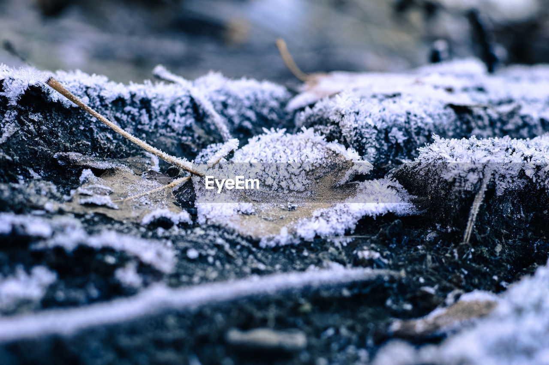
The maximum extent of the frost covered twig near (123,132) is roughly 4.2 cm.
